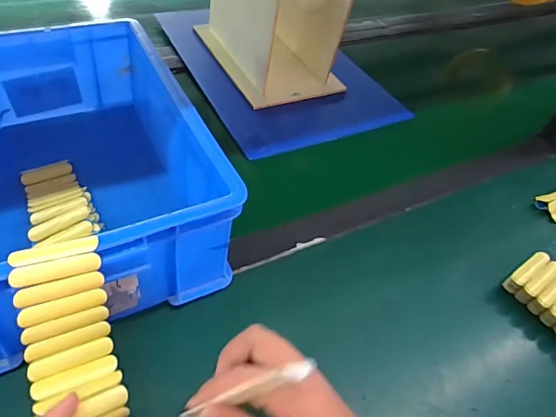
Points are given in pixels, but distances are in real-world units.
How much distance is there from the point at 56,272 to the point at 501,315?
19.71 inches

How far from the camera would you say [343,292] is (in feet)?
1.722

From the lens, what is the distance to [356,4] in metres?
1.344

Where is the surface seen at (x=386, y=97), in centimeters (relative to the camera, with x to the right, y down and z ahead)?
(20.0, -20.9, 78.2)

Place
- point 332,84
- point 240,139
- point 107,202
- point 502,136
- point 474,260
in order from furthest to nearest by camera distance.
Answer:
point 502,136
point 332,84
point 240,139
point 474,260
point 107,202

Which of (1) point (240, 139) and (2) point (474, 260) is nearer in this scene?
(2) point (474, 260)

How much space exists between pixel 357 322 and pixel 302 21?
576 millimetres

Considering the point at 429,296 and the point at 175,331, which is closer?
the point at 175,331

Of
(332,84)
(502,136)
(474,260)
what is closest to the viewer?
(474,260)

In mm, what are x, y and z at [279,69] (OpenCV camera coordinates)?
(2, -273, 797)

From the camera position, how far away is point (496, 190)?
0.688 metres

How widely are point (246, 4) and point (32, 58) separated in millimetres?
352

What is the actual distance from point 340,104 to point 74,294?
58.2 centimetres

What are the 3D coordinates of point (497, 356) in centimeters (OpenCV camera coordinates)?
(23.3, 15.4, 50.4)

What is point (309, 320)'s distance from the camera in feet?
1.642

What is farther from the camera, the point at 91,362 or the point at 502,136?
the point at 502,136

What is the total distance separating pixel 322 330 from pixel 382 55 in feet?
5.229

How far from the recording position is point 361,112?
2.454 feet

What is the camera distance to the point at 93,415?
1.061 ft

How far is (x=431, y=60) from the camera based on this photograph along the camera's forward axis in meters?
1.613

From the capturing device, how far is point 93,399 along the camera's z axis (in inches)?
12.82

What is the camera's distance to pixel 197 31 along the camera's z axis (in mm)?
875

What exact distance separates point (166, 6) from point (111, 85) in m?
0.431
